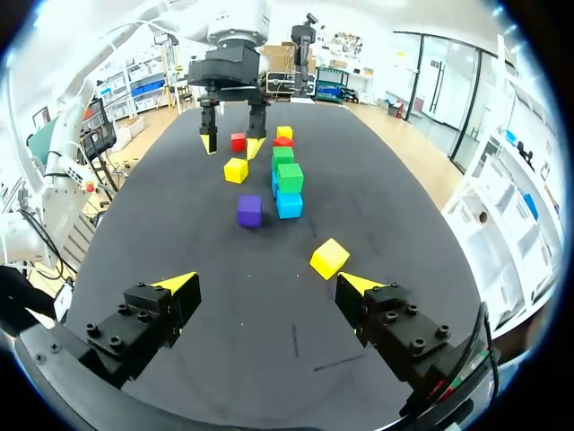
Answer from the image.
Distance from camera to the spot at pixel (283, 49): does it exceed 69 inches?
Options: No | Yes
Answer:
Yes
i need the depth for the spot at pixel (334, 312)
Options: 7.0 inches | 21.6 inches | 12.3 inches
Answer:
7.0 inches
please estimate depth for the spot at pixel (325, 152)
Options: 43.1 inches | 26.1 inches | 15.9 inches
Answer:
15.9 inches
At what distance from the camera does the spot at pixel (324, 145) appear?
Options: 16.7 inches | 5.7 inches | 9.8 inches | 3.4 inches
Answer:
16.7 inches
